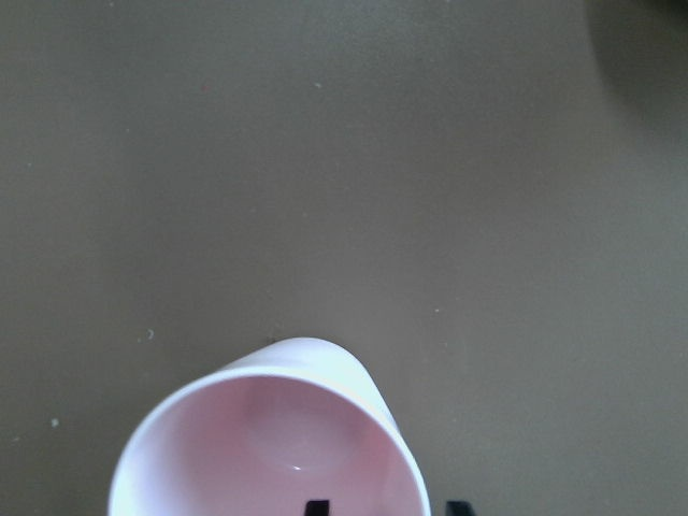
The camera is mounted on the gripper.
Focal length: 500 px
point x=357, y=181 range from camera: 0.195 meters
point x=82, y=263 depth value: 0.201 meters
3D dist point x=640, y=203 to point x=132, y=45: 0.208 meters
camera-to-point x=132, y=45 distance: 0.196 meters
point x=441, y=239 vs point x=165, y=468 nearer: point x=165, y=468
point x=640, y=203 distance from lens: 0.191 meters
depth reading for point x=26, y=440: 0.205 meters
